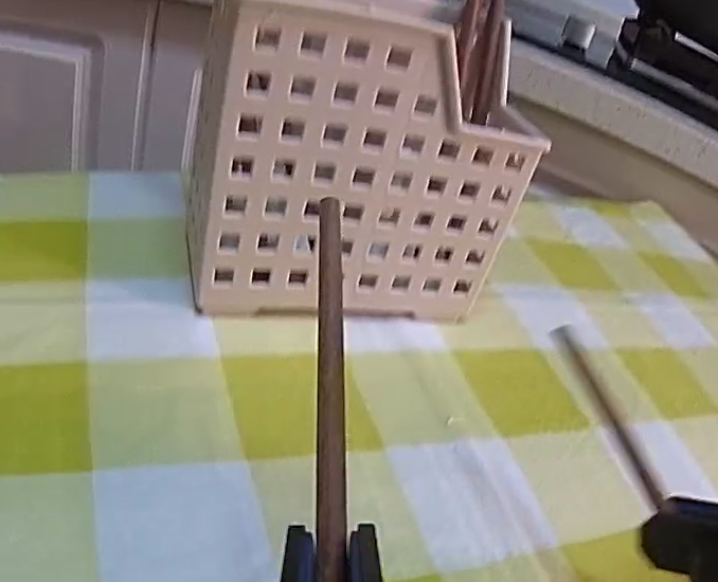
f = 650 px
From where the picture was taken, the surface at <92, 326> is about 0.27 metres away.
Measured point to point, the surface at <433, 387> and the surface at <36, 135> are 0.70 metres apart.
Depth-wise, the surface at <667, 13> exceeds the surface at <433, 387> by 0.41 metres.
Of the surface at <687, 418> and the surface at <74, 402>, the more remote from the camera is the surface at <687, 418>.
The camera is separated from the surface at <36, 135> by 0.76 metres.
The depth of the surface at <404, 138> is 0.27 metres.
